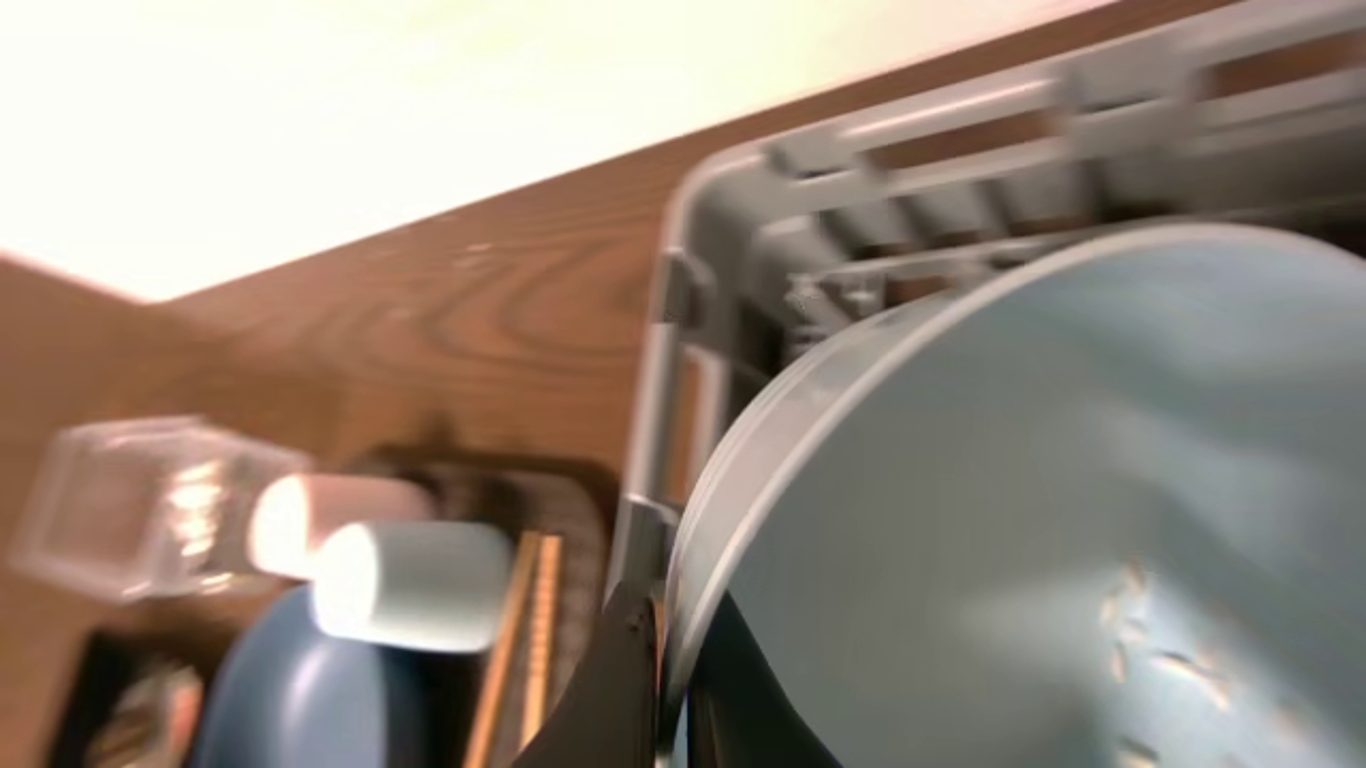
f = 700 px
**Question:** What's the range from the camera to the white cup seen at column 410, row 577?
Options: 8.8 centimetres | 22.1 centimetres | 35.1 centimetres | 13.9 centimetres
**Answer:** 35.1 centimetres

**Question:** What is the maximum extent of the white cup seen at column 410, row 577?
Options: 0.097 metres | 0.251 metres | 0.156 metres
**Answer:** 0.097 metres

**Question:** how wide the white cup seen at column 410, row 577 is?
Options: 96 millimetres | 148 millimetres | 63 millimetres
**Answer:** 63 millimetres

